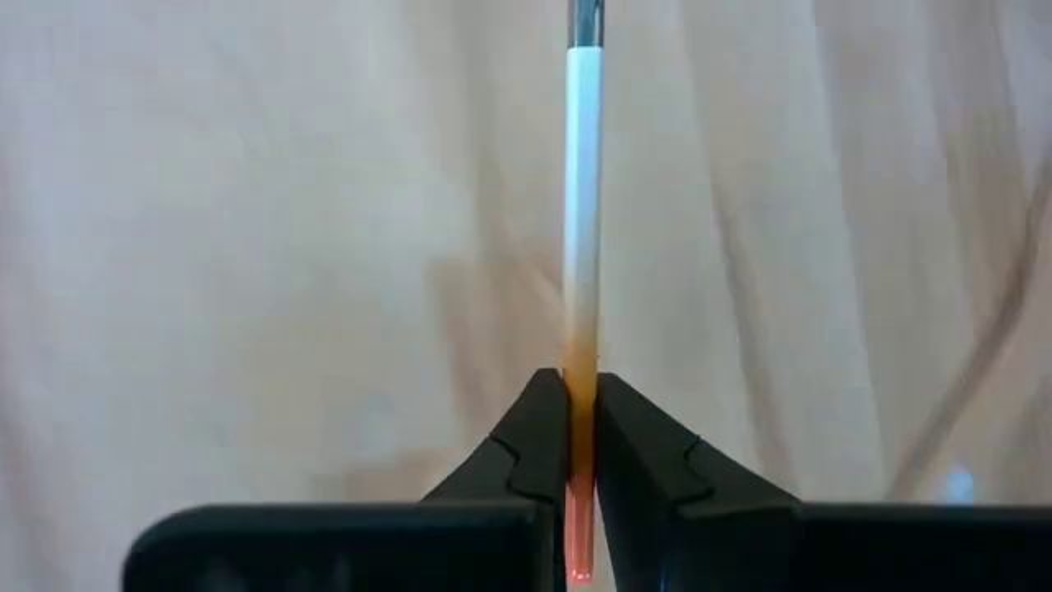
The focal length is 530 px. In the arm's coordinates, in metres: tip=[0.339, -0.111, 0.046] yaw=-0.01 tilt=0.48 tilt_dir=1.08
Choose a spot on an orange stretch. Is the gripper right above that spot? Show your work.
Orange stretch: pixel (579, 365)
Spot straight below the gripper: (534, 380)
Error right in the image ≈ -0.006 m (measured in the arm's xy plane; from this camera angle, the point appears right of the landing spot)
Error up in the image ≈ 0.007 m
Image right, in the arm's axes = (cos(yaw), sin(yaw)) = (cos(-0.01), sin(-0.01)) = (1.000, -0.010)
Image up, in the arm's axes = (-sin(yaw), cos(yaw)) = (0.010, 1.000)
Move = error right · image right + error up · image up = -0.006 · (1.000, -0.010) + 0.007 · (0.010, 1.000) = (-0.006, 0.007) m
Goal = tip + move = (0.339, -0.111) + (-0.006, 0.007) = (0.333, -0.104) m
Distance to move = √((-0.006)² + 0.007²) = 0.009 m
Lined up (within 0.02 m)? 0.009 < 0.02, so yes
